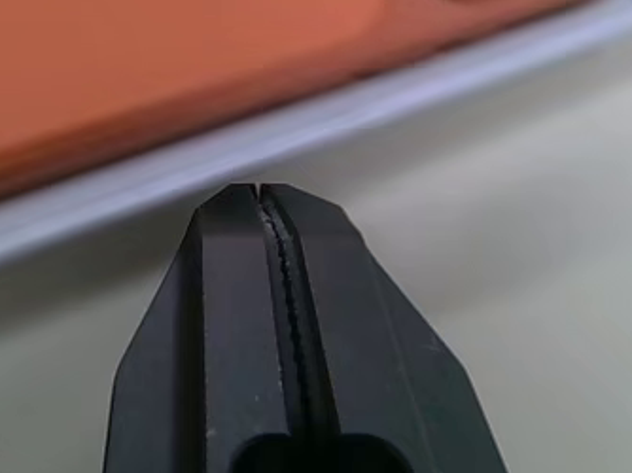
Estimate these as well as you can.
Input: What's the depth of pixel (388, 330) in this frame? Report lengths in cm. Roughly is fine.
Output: About 7 centimetres from the camera.
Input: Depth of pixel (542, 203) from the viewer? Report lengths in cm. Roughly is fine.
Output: Depth: 13 centimetres.
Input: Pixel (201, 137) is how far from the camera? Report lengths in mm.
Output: It's roughly 91 millimetres from the lens.
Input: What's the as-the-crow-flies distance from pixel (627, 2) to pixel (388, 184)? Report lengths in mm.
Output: Estimated: 49 millimetres.
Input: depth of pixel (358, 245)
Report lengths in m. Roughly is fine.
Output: It's roughly 0.08 metres from the lens.
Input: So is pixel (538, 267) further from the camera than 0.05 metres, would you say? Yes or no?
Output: yes
